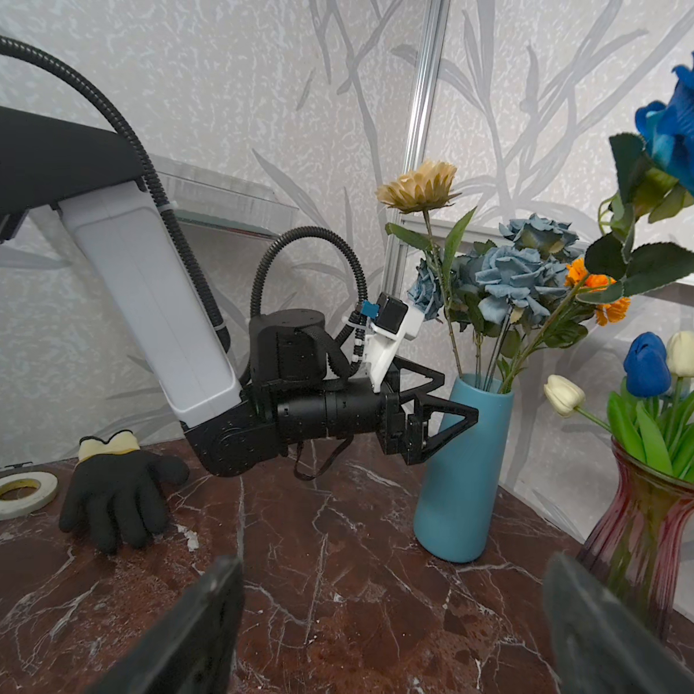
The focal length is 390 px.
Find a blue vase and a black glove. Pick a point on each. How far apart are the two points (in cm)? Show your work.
Blue vase: at (464, 468), depth ≈ 47.4 cm
Black glove: at (113, 495), depth ≈ 46.5 cm
Offset across the image ≈ 42.2 cm
Depth offset = 47.4 - 46.5 = 0.9 cm
Straight-line distance = sqrt(offset across the image^2 + depth offset^2) = sqrt(42.2^2 + 0.9^2) = 42.2 cm
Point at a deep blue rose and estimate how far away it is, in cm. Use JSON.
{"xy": [425, 295], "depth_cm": 41.6}
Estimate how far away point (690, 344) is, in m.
0.378
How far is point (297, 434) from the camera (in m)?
0.388
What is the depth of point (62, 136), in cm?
22.8
